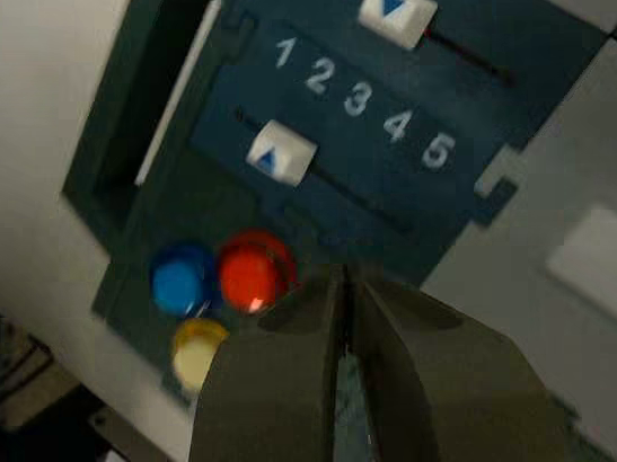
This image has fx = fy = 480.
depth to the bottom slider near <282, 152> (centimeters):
15.2
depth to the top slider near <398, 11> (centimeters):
12.9
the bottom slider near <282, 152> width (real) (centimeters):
2.0
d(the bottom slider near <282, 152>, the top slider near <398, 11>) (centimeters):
5.4
